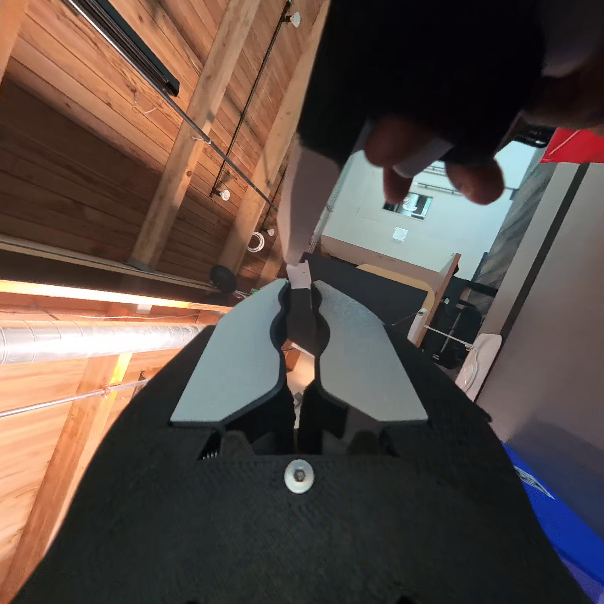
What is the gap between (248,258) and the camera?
14.165 feet

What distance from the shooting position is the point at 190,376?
0.075 meters

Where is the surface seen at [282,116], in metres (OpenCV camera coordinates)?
(-0.270, -2.583, 3.535)

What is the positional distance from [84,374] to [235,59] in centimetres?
342.7

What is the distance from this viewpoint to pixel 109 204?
2210 mm

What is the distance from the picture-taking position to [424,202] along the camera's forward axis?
464.4 cm

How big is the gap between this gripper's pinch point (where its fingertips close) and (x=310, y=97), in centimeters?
9.4

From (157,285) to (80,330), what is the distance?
1.988ft

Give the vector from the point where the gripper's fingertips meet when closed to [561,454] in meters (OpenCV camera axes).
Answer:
(0.274, 0.170, 0.124)

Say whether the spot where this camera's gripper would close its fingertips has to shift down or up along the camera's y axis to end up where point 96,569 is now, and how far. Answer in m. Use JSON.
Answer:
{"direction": "down", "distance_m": 0.051}

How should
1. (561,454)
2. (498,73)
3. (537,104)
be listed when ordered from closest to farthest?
1. (498,73)
2. (537,104)
3. (561,454)

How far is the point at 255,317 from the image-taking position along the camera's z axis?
0.323 ft

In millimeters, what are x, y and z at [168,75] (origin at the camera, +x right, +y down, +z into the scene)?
(-979, -1664, 1858)

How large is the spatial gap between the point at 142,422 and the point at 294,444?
59 mm

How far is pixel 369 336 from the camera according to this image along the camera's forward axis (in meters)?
0.089

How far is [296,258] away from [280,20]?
4.362 metres

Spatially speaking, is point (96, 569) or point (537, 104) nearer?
point (96, 569)

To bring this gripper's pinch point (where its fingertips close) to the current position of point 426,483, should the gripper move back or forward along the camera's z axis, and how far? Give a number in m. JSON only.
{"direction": "back", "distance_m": 0.095}

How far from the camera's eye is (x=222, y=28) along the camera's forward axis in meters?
2.418

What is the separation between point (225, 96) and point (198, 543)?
366.2 centimetres

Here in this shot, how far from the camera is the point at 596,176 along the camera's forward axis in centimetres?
44.9

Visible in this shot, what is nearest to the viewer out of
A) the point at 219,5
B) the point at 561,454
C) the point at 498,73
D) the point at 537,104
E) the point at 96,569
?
the point at 96,569

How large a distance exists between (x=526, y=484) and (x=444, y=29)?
33.4 cm

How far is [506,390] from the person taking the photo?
42.6 cm

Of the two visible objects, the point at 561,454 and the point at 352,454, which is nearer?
the point at 352,454

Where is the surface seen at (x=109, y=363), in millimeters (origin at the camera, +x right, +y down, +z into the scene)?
(-1866, 594, 2458)

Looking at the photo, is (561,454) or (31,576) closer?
(31,576)
